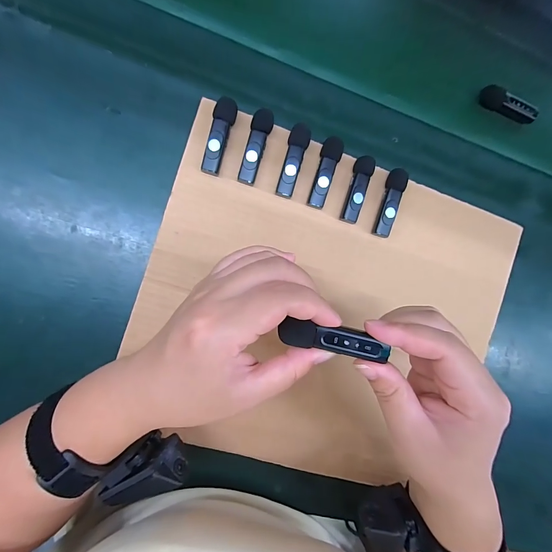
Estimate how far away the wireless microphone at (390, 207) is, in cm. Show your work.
Opposite edges: (401, 168), (377, 236)
Actual size parallel to the image plane ≈ 6.9 cm
Apparent size = √((401 − 377)² + (236 − 168)²) = 72 px
Focal length ≈ 320 px
Distance = focal length × actual size ÷ apparent size = 320 × 6.9 ÷ 72 = 30.7 cm
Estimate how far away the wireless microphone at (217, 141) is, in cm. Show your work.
Opposite edges: (229, 97), (209, 174)
Actual size parallel to the image plane ≈ 6.9 cm
Apparent size = √((229 − 209)² + (174 − 97)²) = 80 px
Distance = focal length × actual size ÷ apparent size = 320 × 6.9 ÷ 80 = 27.6 cm
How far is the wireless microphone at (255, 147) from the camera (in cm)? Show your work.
Opposite edges: (267, 108), (245, 184)
Actual size parallel to the image plane ≈ 7.0 cm
Apparent size = √((267 − 245)² + (184 − 108)²) = 79 px
Distance = focal length × actual size ÷ apparent size = 320 × 7.0 ÷ 79 = 28.4 cm
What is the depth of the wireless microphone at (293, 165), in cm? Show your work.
Opposite edges: (304, 124), (280, 196)
Actual size parallel to the image plane ≈ 6.9 cm
Apparent size = √((304 − 280)² + (196 − 124)²) = 76 px
Distance = focal length × actual size ÷ apparent size = 320 × 6.9 ÷ 76 = 29.1 cm
